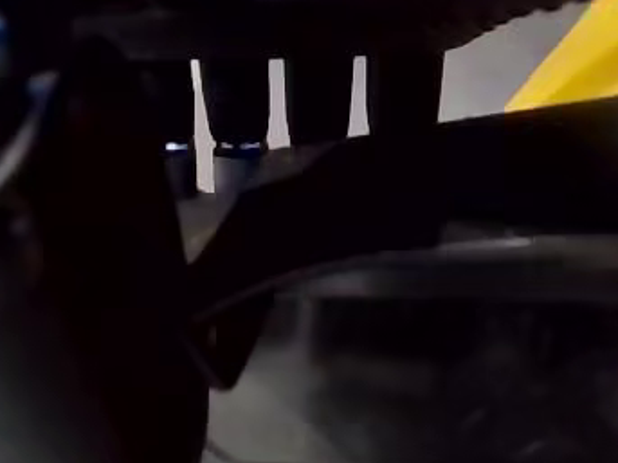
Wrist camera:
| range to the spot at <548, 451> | 17 centimetres |
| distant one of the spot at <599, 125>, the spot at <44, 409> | The spot at <599, 125> |
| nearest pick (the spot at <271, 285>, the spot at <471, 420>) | The spot at <271, 285> |
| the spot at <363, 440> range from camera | 17 centimetres |
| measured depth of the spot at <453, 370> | 15 centimetres |
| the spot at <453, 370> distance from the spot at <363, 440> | 4 centimetres |
